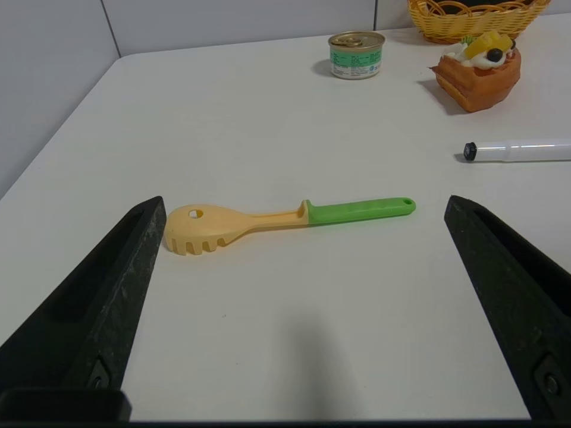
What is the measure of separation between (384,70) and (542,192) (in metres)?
0.258

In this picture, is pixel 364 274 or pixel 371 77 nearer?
pixel 364 274

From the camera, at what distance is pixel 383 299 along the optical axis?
0.229 m

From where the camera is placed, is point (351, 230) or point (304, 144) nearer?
point (351, 230)

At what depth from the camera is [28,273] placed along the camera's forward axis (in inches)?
10.37

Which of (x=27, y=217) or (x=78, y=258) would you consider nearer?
(x=78, y=258)

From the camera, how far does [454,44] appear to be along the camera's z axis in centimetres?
52.2

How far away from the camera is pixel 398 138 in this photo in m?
0.362

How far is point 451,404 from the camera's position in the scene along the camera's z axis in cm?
18.3

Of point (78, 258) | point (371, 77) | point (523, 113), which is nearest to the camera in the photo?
point (78, 258)

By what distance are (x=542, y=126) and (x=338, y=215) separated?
0.240 m

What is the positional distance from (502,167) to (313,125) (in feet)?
0.573

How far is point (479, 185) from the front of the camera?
304mm

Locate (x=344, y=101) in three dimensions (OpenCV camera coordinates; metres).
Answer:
(0.065, -0.123, 0.425)

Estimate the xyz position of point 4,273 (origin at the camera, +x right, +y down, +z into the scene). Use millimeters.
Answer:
(-201, 43, 264)

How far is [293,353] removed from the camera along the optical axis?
0.206 m

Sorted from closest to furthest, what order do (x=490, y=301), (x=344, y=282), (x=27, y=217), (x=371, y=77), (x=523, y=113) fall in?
(x=490, y=301) < (x=344, y=282) < (x=27, y=217) < (x=523, y=113) < (x=371, y=77)

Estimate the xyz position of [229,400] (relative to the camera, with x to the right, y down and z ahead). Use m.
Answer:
(-0.028, 0.094, 0.190)

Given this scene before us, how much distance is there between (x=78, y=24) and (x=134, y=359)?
1.540 ft

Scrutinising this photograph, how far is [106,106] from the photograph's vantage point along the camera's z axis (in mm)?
460

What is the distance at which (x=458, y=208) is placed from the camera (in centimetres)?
11.7

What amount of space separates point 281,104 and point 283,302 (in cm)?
26.5

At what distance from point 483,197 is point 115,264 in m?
0.279
